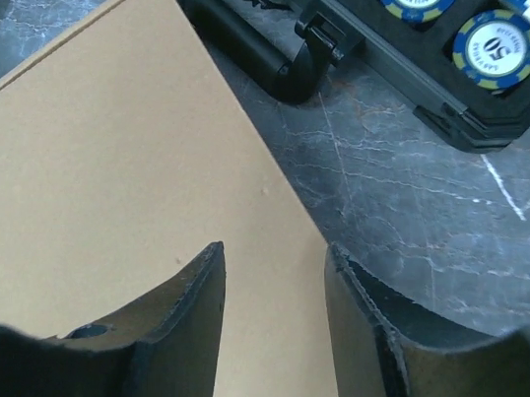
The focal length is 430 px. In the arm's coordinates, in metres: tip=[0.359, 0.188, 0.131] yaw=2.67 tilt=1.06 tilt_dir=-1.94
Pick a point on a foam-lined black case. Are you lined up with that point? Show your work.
Foam-lined black case: at (346, 26)
Going straight down, the gripper lands at: (296, 256)
Gap right in the image: about 0.026 m
Gap up in the image: about 0.119 m
Image right, in the arm's axes = (cos(yaw), sin(yaw)) = (cos(2.67), sin(2.67)) = (-0.891, 0.454)
Image up, in the arm's axes = (-sin(yaw), cos(yaw)) = (-0.454, -0.891)
Move = gap right * image right + gap up * image up = 0.026 * (-0.891, 0.454) + 0.119 * (-0.454, -0.891) = (-0.077, -0.094) m
Target = tip + move = (0.359, 0.188) + (-0.077, -0.094) = (0.282, 0.094) m
Distance to move = sqrt((-0.077)^2 + (-0.094)^2) = 0.122 m
Lined up (within 0.02 m)? 0.122 >= 0.02, so no
